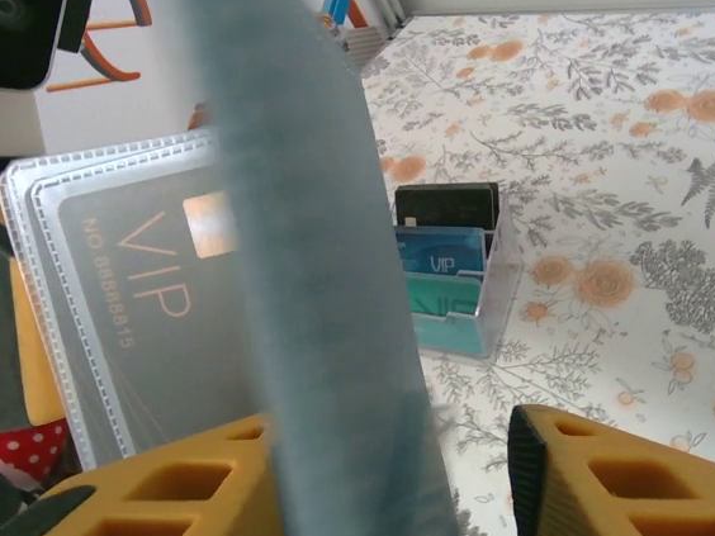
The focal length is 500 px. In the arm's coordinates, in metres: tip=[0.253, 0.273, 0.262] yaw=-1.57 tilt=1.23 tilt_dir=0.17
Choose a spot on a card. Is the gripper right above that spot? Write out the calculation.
Card: pixel (449, 251)
Spot straight below the gripper: below the picture
Error right in the picture ≈ -0.055 m
Error up in the picture ≈ 0.222 m
Picture right, in the arm's axes = (cos(yaw), sin(yaw)) = (cos(-1.57), sin(-1.57)) = (0.001, -1.000)
Picture up, in the arm's axes = (-sin(yaw), cos(yaw)) = (1.000, 0.001)
Move = error right * picture right + error up * picture up = -0.055 * (0.001, -1.000) + 0.222 * (1.000, 0.001) = (0.222, 0.055) m
New position = tip + move = (0.253, 0.273) + (0.222, 0.055) = (0.475, 0.328) m
Length of the move = sqrt(0.222^2 + 0.055^2) = 0.229 m
Lined up (within 0.02 m)? 0.229 >= 0.02, so no
